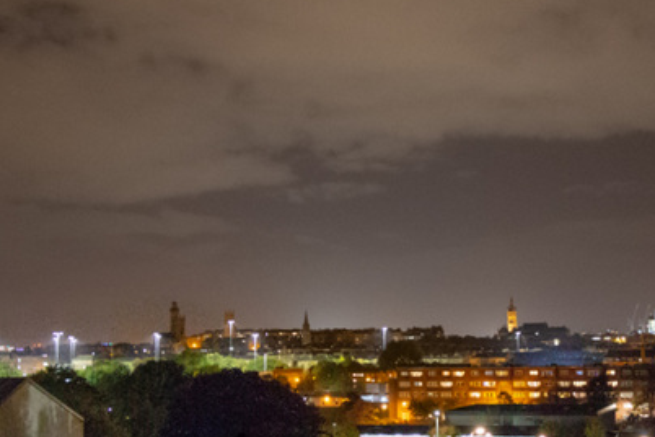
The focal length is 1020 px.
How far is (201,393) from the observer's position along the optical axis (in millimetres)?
38209

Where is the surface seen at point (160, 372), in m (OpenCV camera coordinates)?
(-10.77, 10.08, 68.04)

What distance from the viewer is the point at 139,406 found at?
57.3 meters

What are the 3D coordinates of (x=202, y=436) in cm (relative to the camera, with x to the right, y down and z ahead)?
(-438, 775, 3690)

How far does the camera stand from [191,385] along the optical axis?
1532 inches

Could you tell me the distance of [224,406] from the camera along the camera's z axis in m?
37.2

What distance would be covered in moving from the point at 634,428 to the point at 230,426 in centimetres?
4489

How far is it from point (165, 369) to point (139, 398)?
22.1ft

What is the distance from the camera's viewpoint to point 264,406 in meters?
37.2

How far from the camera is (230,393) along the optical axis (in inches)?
1486

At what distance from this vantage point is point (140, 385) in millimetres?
66248

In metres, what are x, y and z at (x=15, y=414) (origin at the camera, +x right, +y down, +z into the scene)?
(-8.25, 5.26, 28.25)

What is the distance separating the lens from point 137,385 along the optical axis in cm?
6627

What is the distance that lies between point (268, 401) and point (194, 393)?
113 inches

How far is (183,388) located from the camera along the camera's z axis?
128 ft
